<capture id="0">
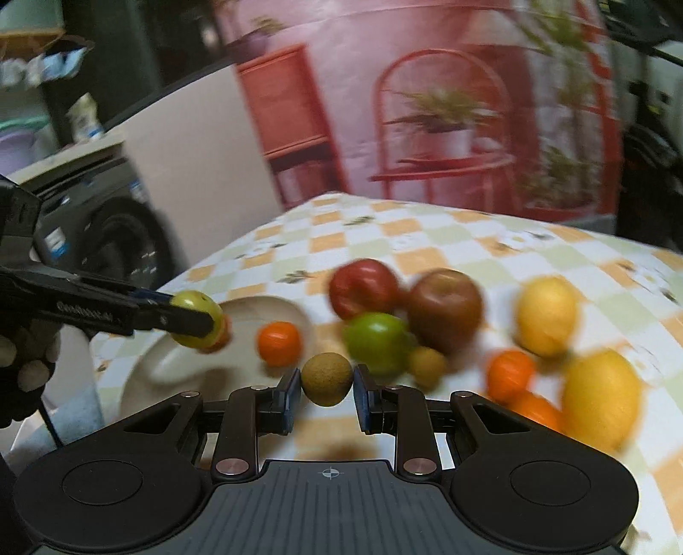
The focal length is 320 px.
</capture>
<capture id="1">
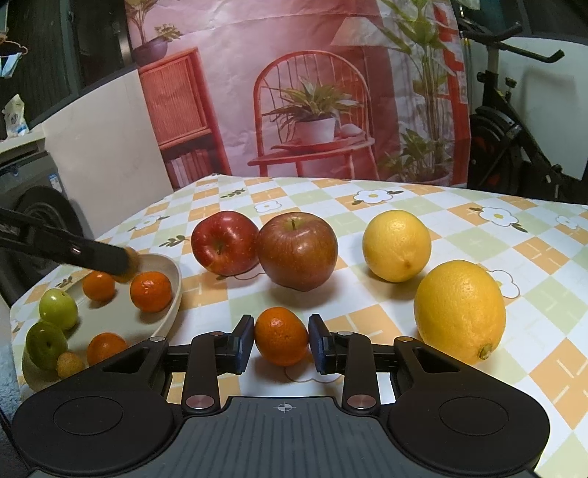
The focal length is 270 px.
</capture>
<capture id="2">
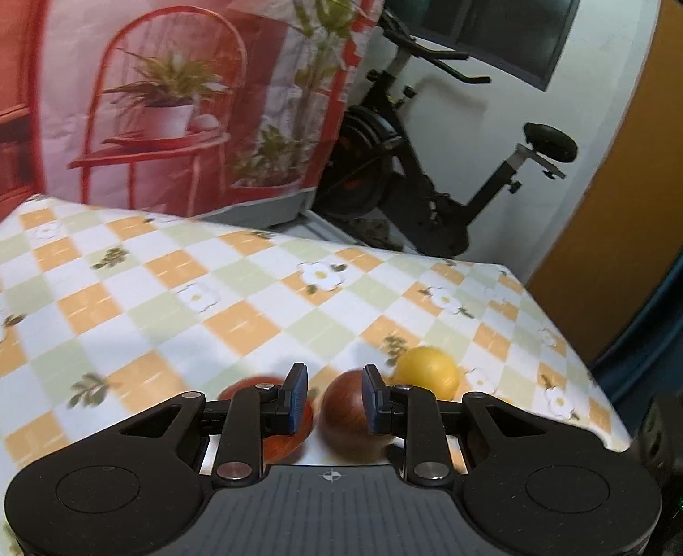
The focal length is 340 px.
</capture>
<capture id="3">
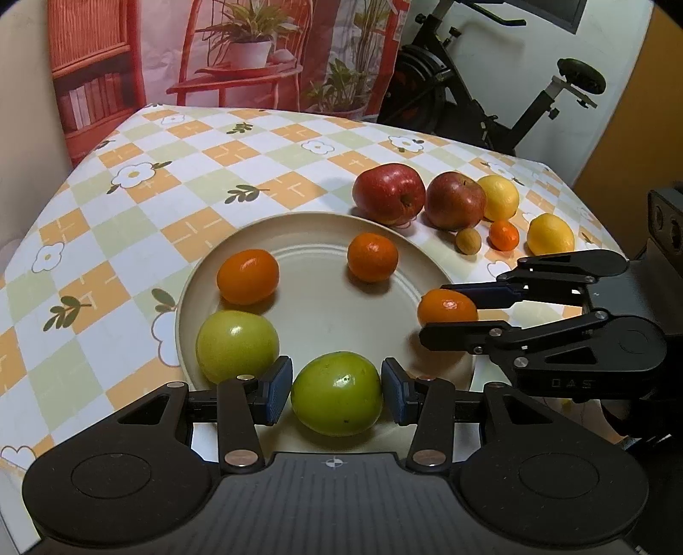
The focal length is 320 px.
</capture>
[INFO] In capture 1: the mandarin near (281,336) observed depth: 14.0 centimetres.
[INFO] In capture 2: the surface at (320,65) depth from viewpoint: 92.9 centimetres.
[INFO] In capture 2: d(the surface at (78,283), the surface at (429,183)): 100.7 centimetres.
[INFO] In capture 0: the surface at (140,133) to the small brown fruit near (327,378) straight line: 141.7 centimetres.
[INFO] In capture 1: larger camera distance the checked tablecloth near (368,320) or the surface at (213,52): The surface at (213,52).
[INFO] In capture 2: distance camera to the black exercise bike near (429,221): 125.0 centimetres.
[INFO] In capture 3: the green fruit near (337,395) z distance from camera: 14.0 centimetres.
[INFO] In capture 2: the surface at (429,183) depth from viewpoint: 104.6 centimetres.
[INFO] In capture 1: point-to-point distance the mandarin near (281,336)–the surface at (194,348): 6.1 centimetres.
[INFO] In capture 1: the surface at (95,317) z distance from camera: 24.0 centimetres.
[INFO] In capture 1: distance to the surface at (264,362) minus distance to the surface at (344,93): -62.8 centimetres.
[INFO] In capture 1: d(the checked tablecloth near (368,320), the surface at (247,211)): 27.5 centimetres.
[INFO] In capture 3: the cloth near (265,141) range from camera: 39.0 centimetres.
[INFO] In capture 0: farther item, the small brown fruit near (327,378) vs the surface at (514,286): The surface at (514,286).
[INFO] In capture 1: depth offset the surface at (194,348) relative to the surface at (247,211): -32.1 centimetres.
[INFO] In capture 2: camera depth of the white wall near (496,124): 118.6 centimetres.
